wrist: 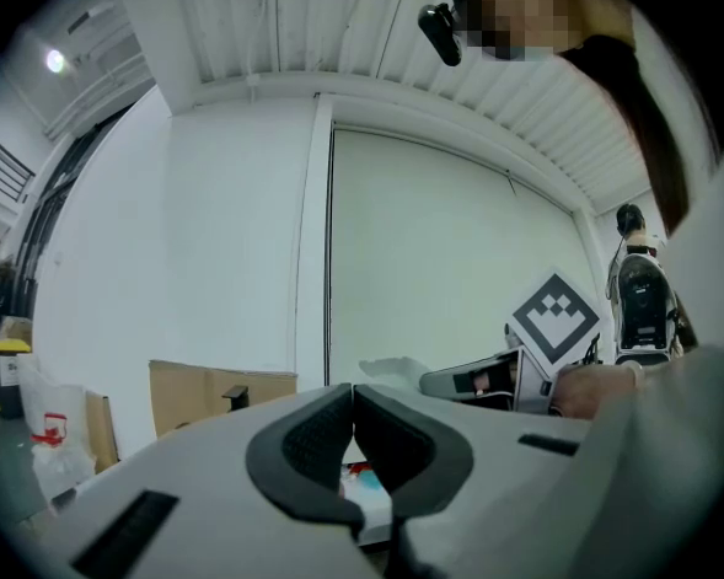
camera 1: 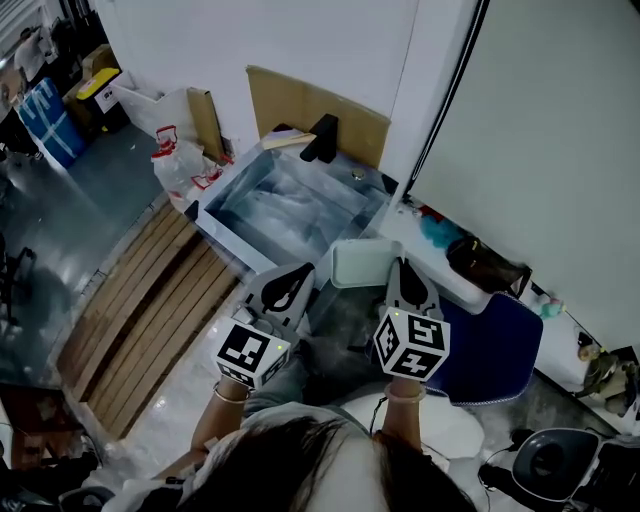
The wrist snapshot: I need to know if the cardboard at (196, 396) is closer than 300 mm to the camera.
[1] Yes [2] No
[2]
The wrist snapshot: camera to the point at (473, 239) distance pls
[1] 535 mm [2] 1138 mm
[2]
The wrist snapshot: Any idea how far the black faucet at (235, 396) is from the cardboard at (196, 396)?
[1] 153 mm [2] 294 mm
[2]
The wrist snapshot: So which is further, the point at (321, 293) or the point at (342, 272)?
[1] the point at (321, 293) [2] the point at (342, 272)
[2]
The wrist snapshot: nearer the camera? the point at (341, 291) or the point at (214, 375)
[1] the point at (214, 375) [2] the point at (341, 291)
[1]
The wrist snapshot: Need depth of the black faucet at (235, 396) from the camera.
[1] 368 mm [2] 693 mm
[1]
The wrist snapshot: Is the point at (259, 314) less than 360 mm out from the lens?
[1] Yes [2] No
[2]
